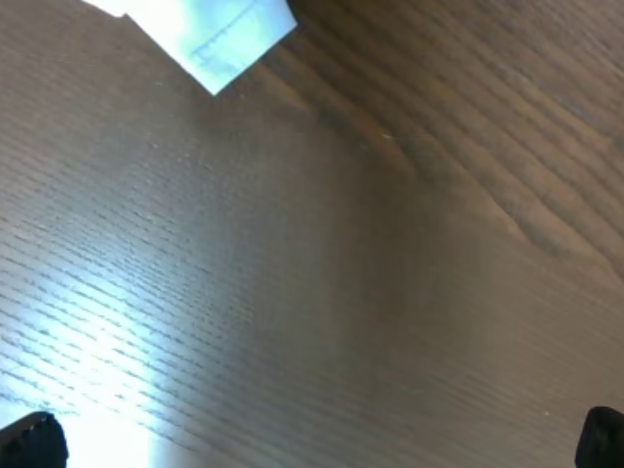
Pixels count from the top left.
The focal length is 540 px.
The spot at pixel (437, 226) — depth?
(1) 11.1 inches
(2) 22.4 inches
(1)
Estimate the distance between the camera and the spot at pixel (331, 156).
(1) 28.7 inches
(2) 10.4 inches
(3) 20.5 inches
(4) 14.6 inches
(2)
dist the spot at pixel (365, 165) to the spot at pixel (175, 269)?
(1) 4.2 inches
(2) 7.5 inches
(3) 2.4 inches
(1)
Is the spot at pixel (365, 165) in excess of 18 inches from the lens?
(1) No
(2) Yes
(1)
